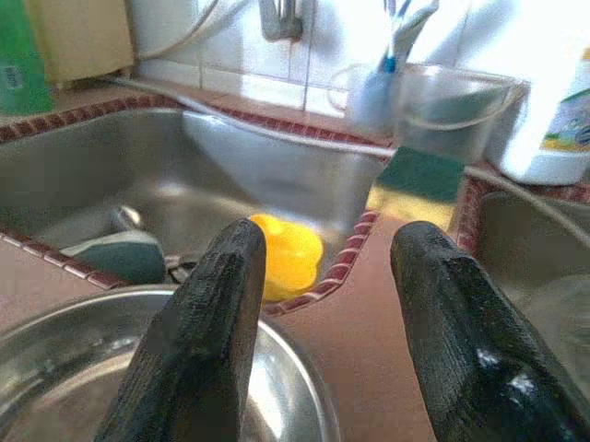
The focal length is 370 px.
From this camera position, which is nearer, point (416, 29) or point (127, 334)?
point (127, 334)

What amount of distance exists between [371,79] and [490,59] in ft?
0.455

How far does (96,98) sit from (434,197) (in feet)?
1.564

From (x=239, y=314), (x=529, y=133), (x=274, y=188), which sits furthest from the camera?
(x=274, y=188)

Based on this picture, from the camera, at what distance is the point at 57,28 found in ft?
1.573

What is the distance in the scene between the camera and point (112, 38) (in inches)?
22.04

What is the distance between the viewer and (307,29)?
1.629ft

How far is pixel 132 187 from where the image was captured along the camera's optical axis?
0.557 meters

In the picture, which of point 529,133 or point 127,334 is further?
point 529,133

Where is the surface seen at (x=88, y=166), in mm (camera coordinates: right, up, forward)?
(-275, 67, 494)

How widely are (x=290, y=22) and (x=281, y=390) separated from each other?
0.450 metres

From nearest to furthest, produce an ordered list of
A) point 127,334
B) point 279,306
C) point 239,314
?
point 239,314 < point 127,334 < point 279,306

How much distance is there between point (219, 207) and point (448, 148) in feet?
1.100

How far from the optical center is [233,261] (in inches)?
3.11

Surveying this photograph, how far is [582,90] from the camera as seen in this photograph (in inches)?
12.75

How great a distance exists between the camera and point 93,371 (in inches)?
6.30

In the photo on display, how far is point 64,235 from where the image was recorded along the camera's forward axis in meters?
0.472

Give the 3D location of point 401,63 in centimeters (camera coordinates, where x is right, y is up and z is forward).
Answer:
(12.2, 17.2, 41.9)

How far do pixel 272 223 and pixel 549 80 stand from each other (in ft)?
1.047

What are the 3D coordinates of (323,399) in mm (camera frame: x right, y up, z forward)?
(10, -65, 131)

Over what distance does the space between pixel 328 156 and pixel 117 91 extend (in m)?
0.344

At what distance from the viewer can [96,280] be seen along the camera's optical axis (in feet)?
0.708

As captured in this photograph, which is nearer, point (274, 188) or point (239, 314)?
point (239, 314)
